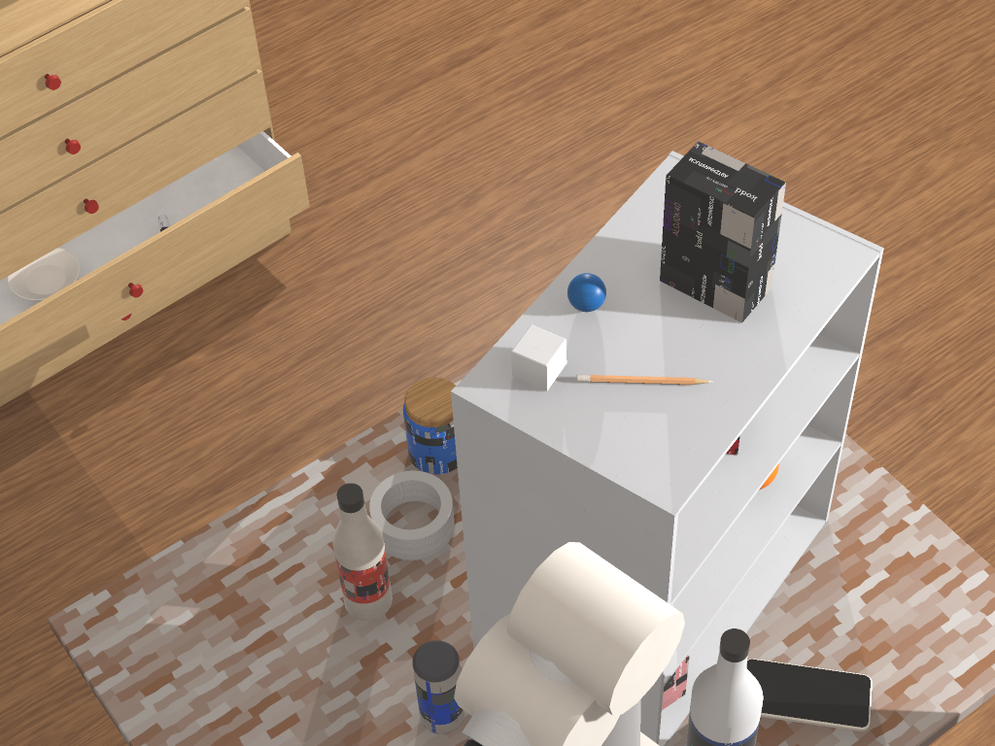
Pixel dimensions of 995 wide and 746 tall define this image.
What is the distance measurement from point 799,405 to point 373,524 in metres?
0.515

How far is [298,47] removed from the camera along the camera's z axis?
4.144 metres

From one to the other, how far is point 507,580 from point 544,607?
1.254 feet

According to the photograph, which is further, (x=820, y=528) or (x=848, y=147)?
(x=848, y=147)

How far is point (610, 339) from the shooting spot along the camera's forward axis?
1750 millimetres

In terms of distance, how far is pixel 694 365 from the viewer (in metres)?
1.725

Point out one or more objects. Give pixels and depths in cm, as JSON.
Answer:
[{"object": "cube", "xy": [538, 357], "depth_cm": 168.6}, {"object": "bottle", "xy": [360, 558], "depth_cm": 203.3}]

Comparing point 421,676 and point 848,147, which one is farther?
point 848,147

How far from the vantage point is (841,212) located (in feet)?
12.292

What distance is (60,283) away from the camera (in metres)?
3.466

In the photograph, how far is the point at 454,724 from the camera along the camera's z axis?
6.654 feet

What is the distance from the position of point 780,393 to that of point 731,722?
36.1cm

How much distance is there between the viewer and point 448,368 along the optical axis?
138.26 inches

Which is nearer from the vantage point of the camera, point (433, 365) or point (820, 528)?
point (820, 528)

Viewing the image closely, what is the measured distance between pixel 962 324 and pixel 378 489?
174.5cm

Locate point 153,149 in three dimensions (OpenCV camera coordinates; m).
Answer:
(-0.661, -0.430, 3.329)

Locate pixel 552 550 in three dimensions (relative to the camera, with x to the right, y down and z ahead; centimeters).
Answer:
(5.7, 18.5, 181.0)

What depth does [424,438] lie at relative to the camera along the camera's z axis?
221.1 cm
